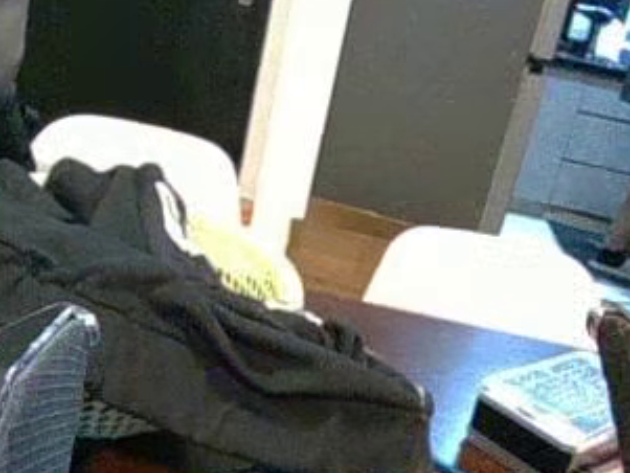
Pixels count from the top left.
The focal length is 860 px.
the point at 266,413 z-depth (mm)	426
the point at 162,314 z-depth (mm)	422
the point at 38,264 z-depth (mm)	404
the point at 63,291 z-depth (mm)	406
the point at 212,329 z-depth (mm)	418
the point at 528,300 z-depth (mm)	1005
